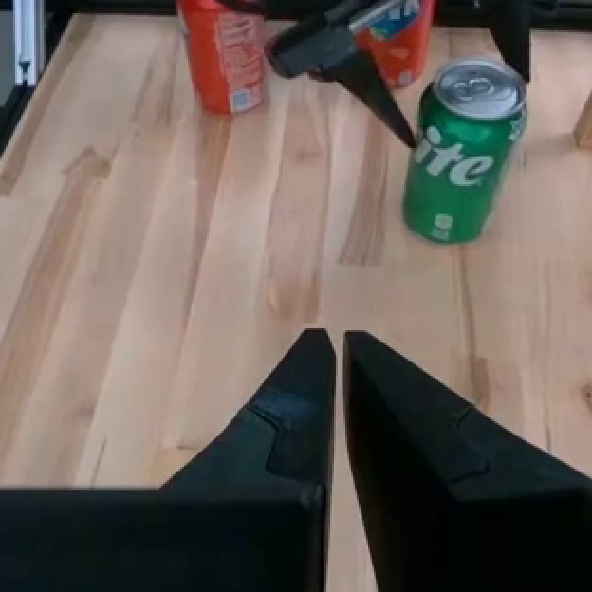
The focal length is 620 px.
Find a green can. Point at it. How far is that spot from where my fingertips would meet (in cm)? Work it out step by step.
Where the fingertips would meet: at (350, 361), depth ≈ 10.9 cm
Green can: at (473, 101), depth ≈ 35.5 cm
Forward = object depth − fingertip depth = 35.5 − 10.9 = 24.6 cm
Right of the fingertips ≈ 9.5 cm
Down from the fingertips ≈ -10.8 cm
Straight-line distance = √(forward² + right² + down²) = √(24.6² + 9.5² + (-10.8)²) = 28.5 cm
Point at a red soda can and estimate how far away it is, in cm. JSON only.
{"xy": [393, 37], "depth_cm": 49.2}
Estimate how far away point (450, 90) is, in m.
0.361
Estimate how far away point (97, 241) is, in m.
0.459
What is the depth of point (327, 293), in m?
0.428
